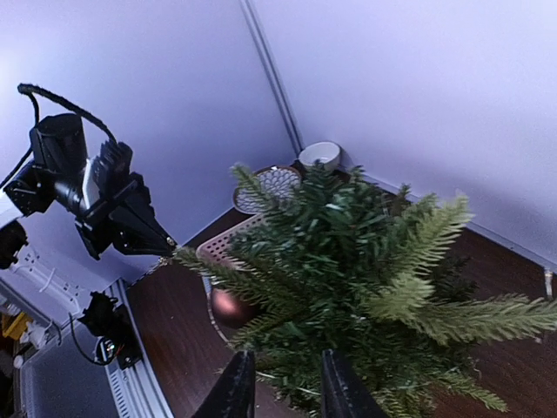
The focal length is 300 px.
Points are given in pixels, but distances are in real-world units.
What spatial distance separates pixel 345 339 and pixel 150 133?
70.8cm

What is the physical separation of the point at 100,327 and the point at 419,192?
820 millimetres

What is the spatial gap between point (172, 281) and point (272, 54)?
2.276 feet

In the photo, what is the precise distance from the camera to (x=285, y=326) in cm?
17.8

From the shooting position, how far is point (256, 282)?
19.8 centimetres

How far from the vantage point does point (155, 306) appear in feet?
2.200

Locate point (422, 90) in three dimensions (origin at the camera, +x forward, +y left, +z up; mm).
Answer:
(491, -267, 224)

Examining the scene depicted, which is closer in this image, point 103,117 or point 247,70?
point 103,117

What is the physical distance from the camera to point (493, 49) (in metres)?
0.327

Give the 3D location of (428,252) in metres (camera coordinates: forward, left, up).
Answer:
(0.145, -0.079, -0.025)

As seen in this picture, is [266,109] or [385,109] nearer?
[385,109]

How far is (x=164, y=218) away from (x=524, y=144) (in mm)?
878

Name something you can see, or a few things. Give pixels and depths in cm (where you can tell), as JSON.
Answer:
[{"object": "white bowl", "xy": [319, 155]}, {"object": "tree", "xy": [348, 252], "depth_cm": 17.9}]

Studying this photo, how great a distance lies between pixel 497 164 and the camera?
0.443m

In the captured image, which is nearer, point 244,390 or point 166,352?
point 244,390

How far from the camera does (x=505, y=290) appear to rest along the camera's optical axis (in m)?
0.424

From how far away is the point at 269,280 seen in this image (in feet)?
0.653

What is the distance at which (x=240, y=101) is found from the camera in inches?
32.25
